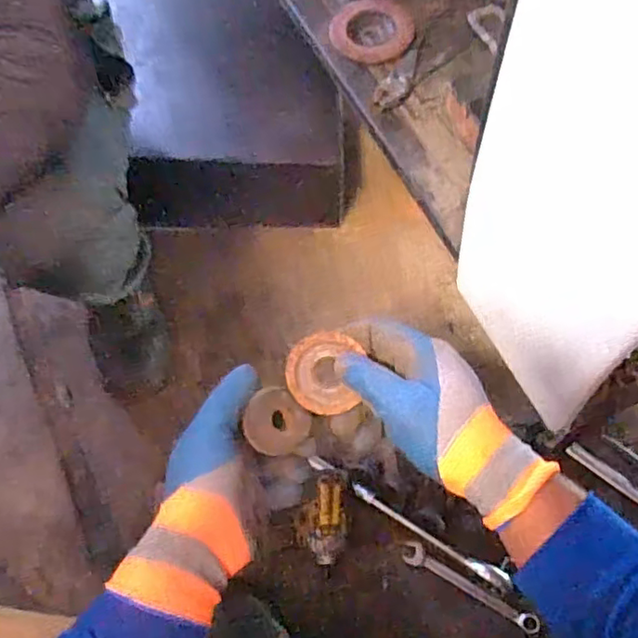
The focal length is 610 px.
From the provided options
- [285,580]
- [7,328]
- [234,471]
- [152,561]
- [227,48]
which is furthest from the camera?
[227,48]

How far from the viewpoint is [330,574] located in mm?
762

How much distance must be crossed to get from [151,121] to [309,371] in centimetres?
63.2

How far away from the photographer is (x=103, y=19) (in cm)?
79.5

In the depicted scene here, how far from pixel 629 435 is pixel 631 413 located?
0.03 meters

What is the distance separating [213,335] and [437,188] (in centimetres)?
45.1

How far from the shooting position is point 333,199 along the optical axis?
3.248 ft

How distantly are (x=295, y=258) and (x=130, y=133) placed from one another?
28.8 cm

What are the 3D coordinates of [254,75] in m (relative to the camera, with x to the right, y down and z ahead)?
(-0.096, -0.364, 0.996)

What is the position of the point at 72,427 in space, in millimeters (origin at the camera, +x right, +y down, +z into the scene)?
(-341, 153, 855)

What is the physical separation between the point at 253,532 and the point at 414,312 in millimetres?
428

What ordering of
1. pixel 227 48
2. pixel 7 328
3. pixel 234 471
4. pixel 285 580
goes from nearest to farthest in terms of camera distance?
pixel 234 471 → pixel 285 580 → pixel 7 328 → pixel 227 48

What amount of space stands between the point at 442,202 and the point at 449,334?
1.269ft

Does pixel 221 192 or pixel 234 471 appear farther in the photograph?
pixel 221 192

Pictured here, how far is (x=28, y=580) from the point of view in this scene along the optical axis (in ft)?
2.52

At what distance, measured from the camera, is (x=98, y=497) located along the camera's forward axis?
2.721ft

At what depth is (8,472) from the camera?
820 mm

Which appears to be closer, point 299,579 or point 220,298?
point 299,579

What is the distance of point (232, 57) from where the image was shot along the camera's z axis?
1.01 meters

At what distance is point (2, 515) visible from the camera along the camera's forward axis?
2.609 ft

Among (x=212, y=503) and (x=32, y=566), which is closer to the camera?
(x=212, y=503)

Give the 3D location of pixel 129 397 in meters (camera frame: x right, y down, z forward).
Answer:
(-0.267, 0.113, 0.873)

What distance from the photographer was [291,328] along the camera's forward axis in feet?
3.23
